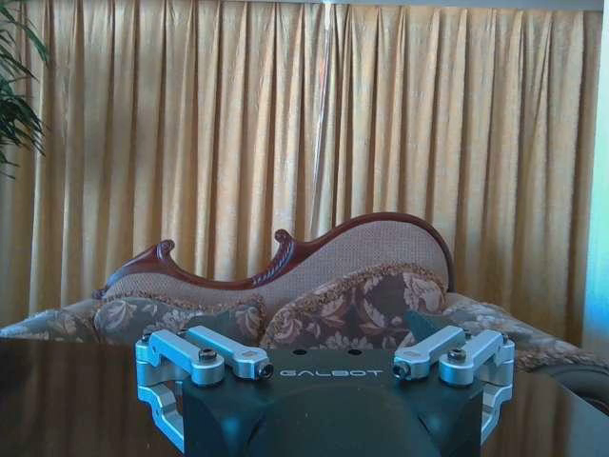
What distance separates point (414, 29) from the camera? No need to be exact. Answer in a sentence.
The distance between the lens and point (414, 29) is 2.3 metres.
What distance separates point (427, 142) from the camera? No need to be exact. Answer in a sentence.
The distance between the lens and point (427, 142) is 2.3 metres.
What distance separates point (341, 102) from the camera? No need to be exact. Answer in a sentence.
The distance between the lens and point (341, 102) is 2.3 metres.
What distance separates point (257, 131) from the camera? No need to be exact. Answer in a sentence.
The distance between the lens and point (257, 131) is 2.3 metres.
